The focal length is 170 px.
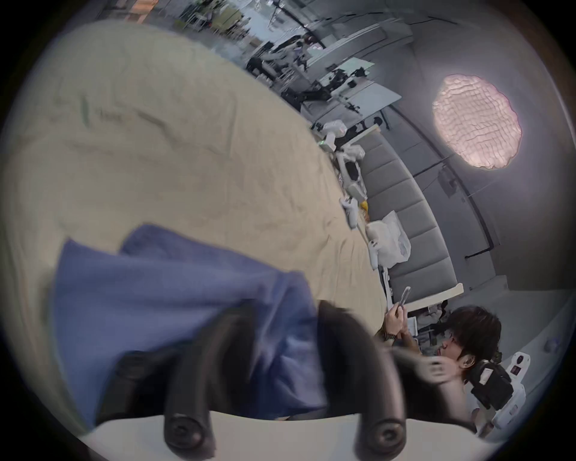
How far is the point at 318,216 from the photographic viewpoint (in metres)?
0.389

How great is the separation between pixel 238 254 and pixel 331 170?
0.647 metres

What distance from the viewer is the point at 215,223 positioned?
0.175 meters

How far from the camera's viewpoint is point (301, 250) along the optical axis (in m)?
0.280

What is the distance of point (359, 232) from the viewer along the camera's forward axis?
2.109 ft

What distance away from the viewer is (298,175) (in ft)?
1.328

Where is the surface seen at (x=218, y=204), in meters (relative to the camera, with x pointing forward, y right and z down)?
(0.189, -0.083, -0.031)

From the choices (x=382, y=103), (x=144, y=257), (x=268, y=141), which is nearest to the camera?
(x=144, y=257)

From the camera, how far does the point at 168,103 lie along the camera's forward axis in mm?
170

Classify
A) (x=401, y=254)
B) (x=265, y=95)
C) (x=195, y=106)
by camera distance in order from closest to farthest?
(x=195, y=106), (x=265, y=95), (x=401, y=254)

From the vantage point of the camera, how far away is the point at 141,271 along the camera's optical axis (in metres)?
0.086

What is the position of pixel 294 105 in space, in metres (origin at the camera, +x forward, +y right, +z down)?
(2.013, 0.085, -1.797)

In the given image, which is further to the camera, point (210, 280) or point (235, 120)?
point (235, 120)

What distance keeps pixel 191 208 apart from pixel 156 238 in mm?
58

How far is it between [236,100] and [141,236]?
1.351 ft

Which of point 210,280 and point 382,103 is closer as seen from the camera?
point 210,280

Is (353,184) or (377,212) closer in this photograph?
(353,184)

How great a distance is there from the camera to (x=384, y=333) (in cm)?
48.8

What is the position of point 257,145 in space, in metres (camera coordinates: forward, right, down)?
(0.315, -0.064, -0.174)

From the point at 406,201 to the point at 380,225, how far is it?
236mm

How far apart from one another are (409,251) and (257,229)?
0.783 meters

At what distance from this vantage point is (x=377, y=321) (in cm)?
44.4

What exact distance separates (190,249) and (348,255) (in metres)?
0.404
